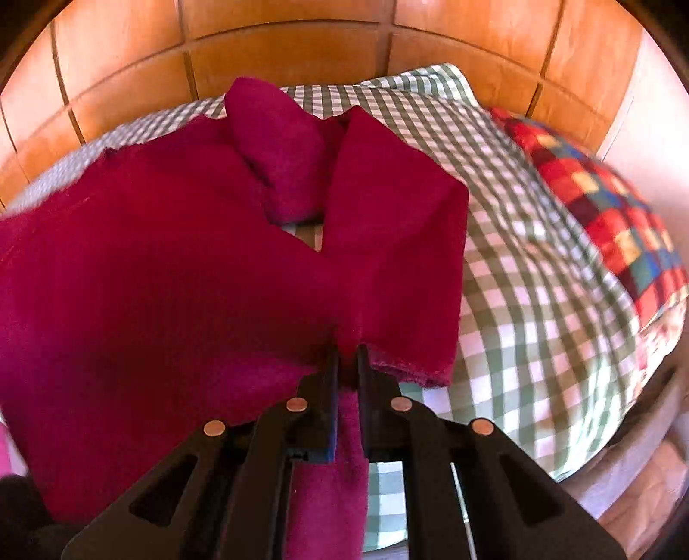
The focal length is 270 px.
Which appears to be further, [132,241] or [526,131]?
[526,131]

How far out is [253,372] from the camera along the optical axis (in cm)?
12.2

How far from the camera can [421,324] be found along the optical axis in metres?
0.147

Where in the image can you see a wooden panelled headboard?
(302,48)

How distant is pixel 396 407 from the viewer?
0.237 feet

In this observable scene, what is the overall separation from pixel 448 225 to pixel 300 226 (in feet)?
0.380

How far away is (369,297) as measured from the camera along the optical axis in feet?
0.502

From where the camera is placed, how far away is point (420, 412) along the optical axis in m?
0.069

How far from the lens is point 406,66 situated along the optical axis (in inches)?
14.85

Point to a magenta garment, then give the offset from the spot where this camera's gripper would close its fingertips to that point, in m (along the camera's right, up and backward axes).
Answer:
(172, 267), offset (-0.104, 0.050, -0.007)

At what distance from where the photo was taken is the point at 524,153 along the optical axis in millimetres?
294

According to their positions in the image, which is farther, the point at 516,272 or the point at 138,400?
the point at 516,272

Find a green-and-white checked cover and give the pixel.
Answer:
(538, 280)

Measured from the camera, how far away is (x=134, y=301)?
127mm

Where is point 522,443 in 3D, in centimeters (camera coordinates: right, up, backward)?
(11.9, -10.2, -12.4)

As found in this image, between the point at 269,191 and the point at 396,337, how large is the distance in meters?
0.153

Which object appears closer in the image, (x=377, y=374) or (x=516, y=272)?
(x=377, y=374)

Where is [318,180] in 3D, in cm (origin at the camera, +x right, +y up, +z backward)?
(-2.2, 9.4, -21.5)

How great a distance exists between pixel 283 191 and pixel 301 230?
37mm

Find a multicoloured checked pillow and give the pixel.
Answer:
(603, 194)

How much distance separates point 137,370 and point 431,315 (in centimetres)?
17.8
